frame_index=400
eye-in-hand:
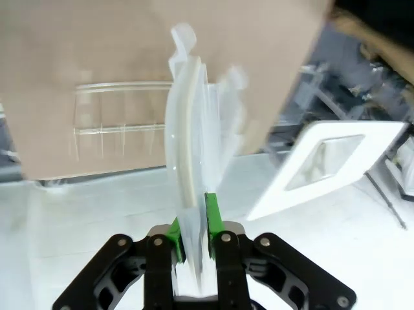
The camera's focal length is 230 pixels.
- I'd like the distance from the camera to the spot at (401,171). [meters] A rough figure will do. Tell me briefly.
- The spot at (401,171) is at a depth of 2.6 m.
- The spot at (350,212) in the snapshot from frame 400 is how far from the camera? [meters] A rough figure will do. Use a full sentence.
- The estimated depth of the spot at (350,212) in the snapshot from frame 400 from the camera is 2.0 m.
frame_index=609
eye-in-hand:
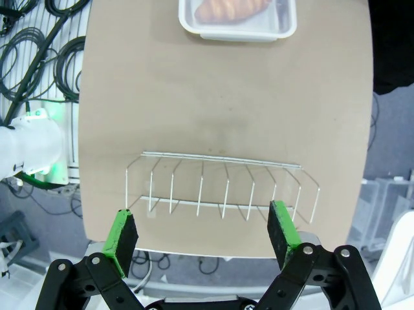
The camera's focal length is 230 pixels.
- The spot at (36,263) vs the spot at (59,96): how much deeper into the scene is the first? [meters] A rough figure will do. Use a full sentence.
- Behind the spot at (59,96), at a greater camera distance, sits the spot at (36,263), by 1.0 m.
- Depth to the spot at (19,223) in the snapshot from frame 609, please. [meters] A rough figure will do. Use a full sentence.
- Measured from the camera, the spot at (19,223) in the snapshot from frame 609 is 1.4 m away.
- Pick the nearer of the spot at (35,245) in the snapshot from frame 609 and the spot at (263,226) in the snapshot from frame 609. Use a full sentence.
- Measured from the camera, the closer of the spot at (35,245) in the snapshot from frame 609 and the spot at (263,226) in the snapshot from frame 609 is the spot at (263,226) in the snapshot from frame 609.
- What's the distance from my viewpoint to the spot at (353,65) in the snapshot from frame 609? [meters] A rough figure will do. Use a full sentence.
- Looking through the camera, the spot at (353,65) in the snapshot from frame 609 is about 0.4 m away.
